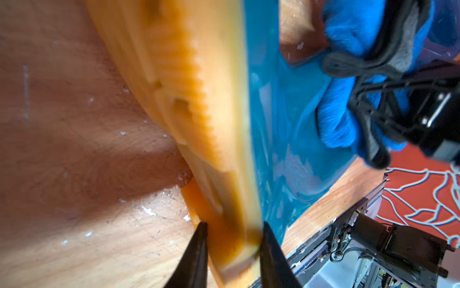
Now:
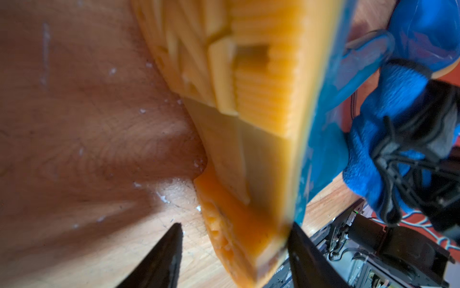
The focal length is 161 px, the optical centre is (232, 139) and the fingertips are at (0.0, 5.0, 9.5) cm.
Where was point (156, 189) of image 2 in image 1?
[141, 204]
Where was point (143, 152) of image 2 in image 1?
[126, 170]
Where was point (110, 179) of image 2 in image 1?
[95, 198]
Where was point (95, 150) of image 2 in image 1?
[79, 173]
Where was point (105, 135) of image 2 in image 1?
[88, 158]
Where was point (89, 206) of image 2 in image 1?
[76, 223]
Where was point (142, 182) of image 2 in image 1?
[127, 198]
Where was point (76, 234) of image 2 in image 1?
[66, 249]
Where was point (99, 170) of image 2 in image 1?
[84, 190]
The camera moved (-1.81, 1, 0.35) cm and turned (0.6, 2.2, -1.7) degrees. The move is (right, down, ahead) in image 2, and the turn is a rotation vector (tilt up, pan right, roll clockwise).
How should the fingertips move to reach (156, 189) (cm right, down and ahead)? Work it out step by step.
In image 1: (141, 204)
Lens distortion: small
With the camera's turn undone = (141, 204) rotated by (-0.6, -2.2, 1.7) degrees = (130, 205)
Disparity in x = 130 - 156 = -26 px
Pixels from centre = 130 - 232 = -102 px
Depth = (focal length * move right - pixels from centre * move ahead) / disparity = (161 * (-1.81) - (-102) * 0.35) / (-26) = (-291.41 - (-35.7)) / (-26) = -255.71 / (-26) = 9.8 cm
Right of the camera = (x - centre x) * depth / focal length = (156 - 232) * 9.8 / 161 = -4.6 cm
Down from the camera = (y - centre y) * depth / focal length = (189 - 139) * 9.8 / 161 = 3.0 cm
Offset = (right, down, depth) - fingertips = (-4.6, 3.0, 9.8) - (0.0, 5.0, 9.5) = (-4.6, -2.0, 0.3) cm
Between the fingers? no
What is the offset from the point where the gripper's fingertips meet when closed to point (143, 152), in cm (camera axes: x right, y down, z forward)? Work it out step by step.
In image 1: (126, 170)
Lens distortion: small
With the camera's turn undone = (126, 170) rotated by (-0.6, -2.2, 1.7) degrees = (116, 169)
Disparity in x = 116 - 143 = -27 px
Pixels from centre = 116 - 232 = -116 px
Depth = (focal length * move right - pixels from centre * move ahead) / disparity = (161 * (-1.81) - (-116) * 0.35) / (-27) = (-291.41 - (-40.6)) / (-27) = -250.81 / (-27) = 9.3 cm
Right of the camera = (x - centre x) * depth / focal length = (143 - 232) * 9.3 / 161 = -5.1 cm
Down from the camera = (y - centre y) * depth / focal length = (152 - 139) * 9.3 / 161 = 0.8 cm
Offset = (right, down, depth) - fingertips = (-5.1, 0.8, 9.3) - (0.0, 5.0, 9.5) = (-5.1, -4.2, -0.2) cm
Between the fingers? no
